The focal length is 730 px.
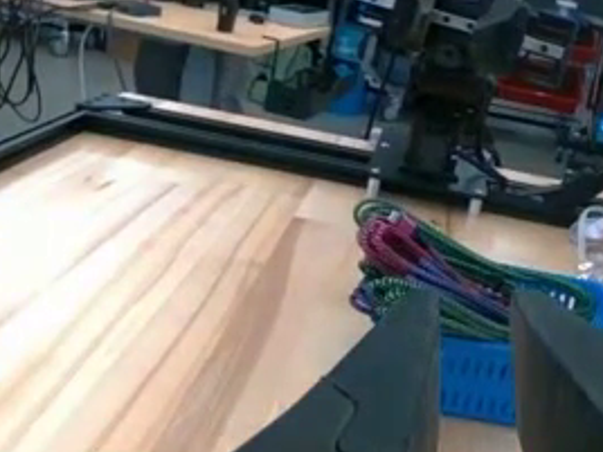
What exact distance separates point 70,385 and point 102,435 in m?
0.04

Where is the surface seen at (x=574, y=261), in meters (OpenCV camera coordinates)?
(0.258, 0.034, 0.659)

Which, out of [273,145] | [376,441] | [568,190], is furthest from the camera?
[273,145]

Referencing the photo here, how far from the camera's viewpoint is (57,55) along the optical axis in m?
3.05

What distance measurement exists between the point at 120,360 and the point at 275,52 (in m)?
1.61

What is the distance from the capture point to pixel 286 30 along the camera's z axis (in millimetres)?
2156

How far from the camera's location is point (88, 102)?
82.6 centimetres

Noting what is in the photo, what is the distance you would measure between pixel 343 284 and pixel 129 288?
5.93 inches

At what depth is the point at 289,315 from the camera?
49.7 cm

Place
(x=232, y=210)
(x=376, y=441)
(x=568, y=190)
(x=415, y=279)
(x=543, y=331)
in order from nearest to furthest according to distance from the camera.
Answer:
(x=376, y=441) < (x=543, y=331) < (x=415, y=279) < (x=232, y=210) < (x=568, y=190)

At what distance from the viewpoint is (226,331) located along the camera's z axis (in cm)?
47.1

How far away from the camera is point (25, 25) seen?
78.34 inches

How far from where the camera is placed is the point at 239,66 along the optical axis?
6.782 feet

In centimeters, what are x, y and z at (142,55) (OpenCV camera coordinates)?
(-45.8, -50.7, 222.7)

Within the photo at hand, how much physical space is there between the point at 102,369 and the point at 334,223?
0.950ft

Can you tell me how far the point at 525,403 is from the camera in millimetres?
94

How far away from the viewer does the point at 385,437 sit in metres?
0.06

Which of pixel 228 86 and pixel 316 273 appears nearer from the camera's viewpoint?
pixel 316 273

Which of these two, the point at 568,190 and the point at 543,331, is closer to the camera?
the point at 543,331

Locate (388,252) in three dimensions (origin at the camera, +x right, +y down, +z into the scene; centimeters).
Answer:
(4.8, 1.4, 39.1)

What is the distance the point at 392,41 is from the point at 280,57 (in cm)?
156.1

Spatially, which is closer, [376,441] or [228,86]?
[376,441]

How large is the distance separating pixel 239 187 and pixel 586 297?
1.173 ft
